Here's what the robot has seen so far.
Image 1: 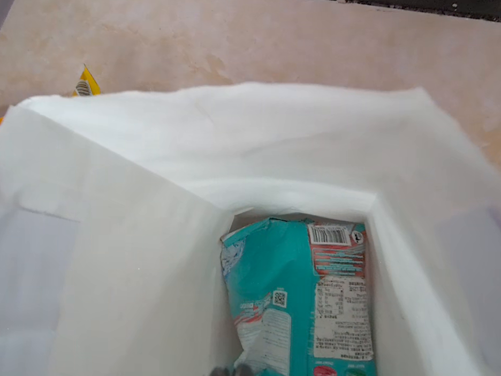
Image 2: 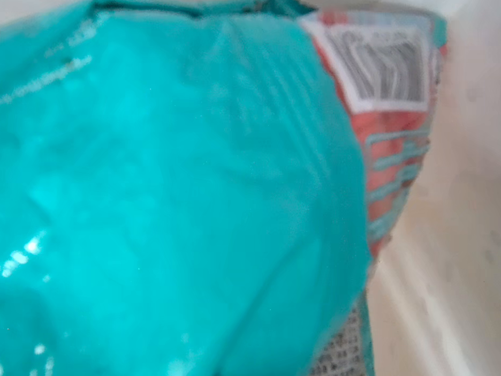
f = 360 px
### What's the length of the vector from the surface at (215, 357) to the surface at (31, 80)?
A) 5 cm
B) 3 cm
A)

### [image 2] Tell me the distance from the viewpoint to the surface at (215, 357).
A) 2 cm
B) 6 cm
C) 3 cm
B)

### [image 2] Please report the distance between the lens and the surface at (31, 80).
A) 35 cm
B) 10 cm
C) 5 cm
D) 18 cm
C)

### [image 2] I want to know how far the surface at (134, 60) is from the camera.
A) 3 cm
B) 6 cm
B)

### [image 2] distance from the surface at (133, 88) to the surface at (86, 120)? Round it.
1 cm.

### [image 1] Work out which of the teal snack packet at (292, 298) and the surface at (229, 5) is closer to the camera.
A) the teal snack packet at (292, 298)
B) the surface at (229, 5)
A)

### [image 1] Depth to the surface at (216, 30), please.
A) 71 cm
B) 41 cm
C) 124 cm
B)

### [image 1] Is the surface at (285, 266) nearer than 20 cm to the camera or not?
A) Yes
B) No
B)

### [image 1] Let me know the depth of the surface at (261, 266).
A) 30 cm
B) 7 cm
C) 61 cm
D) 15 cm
A)

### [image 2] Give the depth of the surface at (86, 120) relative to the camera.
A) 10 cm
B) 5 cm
B)

